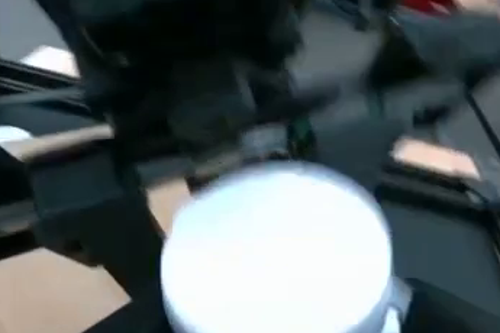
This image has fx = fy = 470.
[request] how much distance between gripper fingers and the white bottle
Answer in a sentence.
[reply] The gap is 1.2 inches.
